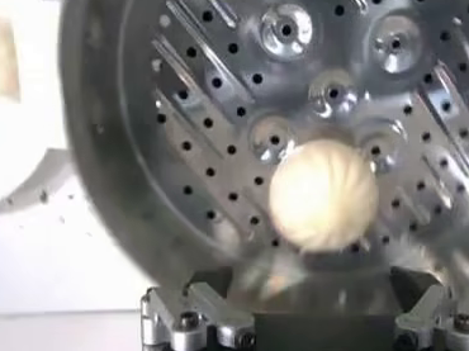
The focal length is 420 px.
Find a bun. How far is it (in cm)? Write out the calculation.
Position in the image: (322, 191)
Opposite edges: (323, 140), (323, 251)
Span in the image = 251 - 140 = 111 px
True span ~ 7.6 cm
Distance from the camera = focal length * true span / span in the image = 420 * 7.6 / 111 = 28.8 cm
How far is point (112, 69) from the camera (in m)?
0.255
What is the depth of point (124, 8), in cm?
24.8
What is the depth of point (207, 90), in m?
0.287
